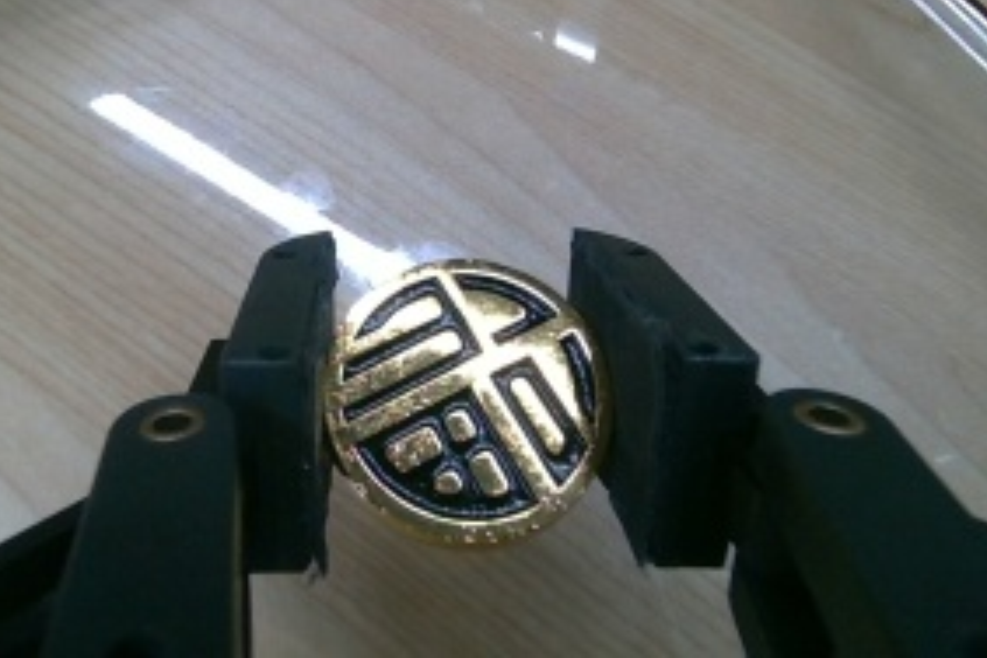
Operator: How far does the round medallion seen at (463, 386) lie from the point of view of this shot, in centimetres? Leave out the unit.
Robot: 8.3
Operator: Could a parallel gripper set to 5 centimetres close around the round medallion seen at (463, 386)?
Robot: Yep.
